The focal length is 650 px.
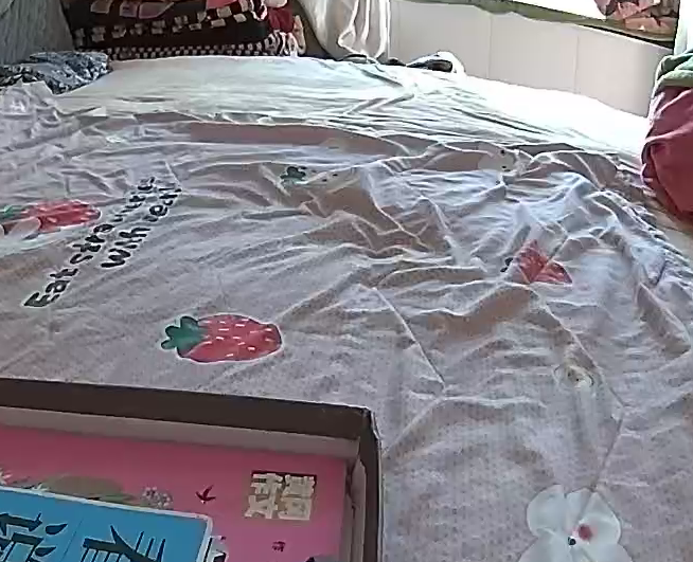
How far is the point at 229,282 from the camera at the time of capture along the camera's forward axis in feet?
1.561

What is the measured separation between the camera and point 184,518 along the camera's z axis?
26.7 centimetres

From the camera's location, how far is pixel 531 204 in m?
0.669

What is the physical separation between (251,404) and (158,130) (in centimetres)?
62.9

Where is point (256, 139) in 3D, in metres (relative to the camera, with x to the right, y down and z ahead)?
(-0.105, -0.179, 0.804)

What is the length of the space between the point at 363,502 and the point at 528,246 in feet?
1.168

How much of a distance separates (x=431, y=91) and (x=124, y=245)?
37.31 inches

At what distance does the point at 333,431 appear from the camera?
309 mm

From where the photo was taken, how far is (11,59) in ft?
4.457

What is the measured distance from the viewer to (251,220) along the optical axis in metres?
0.583

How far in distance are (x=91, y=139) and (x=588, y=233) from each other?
617 mm

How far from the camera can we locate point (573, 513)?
11.70 inches

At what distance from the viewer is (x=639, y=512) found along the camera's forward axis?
303 millimetres

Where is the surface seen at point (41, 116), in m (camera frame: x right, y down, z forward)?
(-0.456, -0.275, 0.922)

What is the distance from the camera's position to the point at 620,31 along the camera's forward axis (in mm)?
2526

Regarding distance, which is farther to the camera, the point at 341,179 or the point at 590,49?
the point at 590,49

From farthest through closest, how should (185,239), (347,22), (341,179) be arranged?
(347,22), (341,179), (185,239)

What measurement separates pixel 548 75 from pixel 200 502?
2787mm

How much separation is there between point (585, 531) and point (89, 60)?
147.3 centimetres

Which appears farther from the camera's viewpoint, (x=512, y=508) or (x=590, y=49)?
(x=590, y=49)

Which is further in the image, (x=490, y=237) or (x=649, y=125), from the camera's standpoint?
(x=649, y=125)

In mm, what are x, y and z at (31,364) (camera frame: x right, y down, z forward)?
(-197, 50, 372)

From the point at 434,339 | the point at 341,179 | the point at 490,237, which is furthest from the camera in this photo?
the point at 341,179
